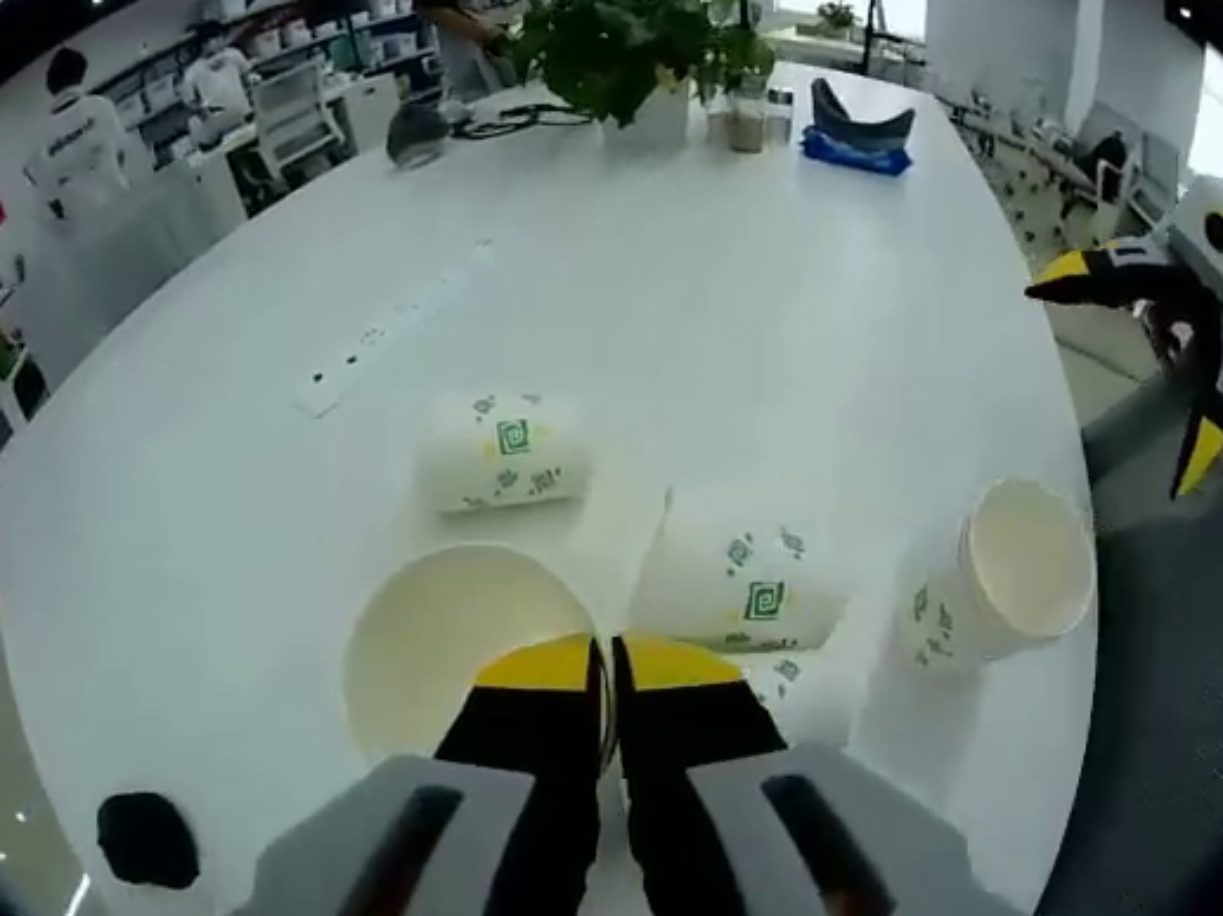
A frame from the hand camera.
If the gripper fingers can only open to 8cm, is the paper cup seen at <497, 448> narrow enough to fit between them?
1) No 2) Yes

2

What camera-frame translation would place the potted plant seen at <623, 50> exactly where the paper cup seen at <497, 448> is (left/right, up/down, forward/back)?
1) 7.9cm to the right; 47.6cm down; 30.0cm back 2) 7.9cm to the left; 47.6cm up; 30.0cm back 3) 7.9cm to the right; 47.6cm up; 30.0cm back 4) 7.9cm to the left; 47.6cm down; 30.0cm back

4

